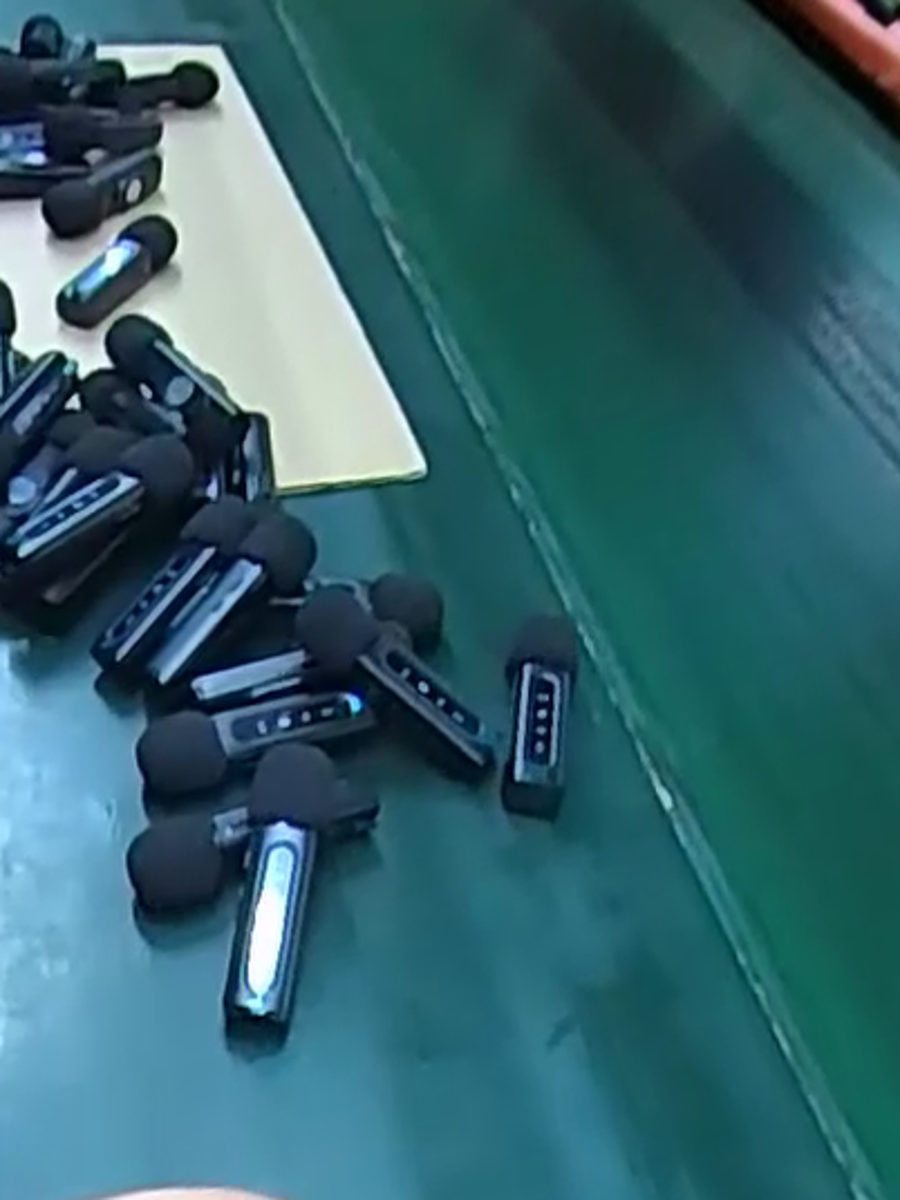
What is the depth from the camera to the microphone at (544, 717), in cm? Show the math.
Edge pixels: (547, 614), (526, 816)
Real size parallel to the image plane ≈ 5.6 cm
Size in pixels = √((547 - 526)² + (816 - 614)²) = 203 px
Focal length ≈ 1460 px
Distance from the camera = focal length × real size / size in pixels = 1460 × 5.6 / 203 = 40.3 cm
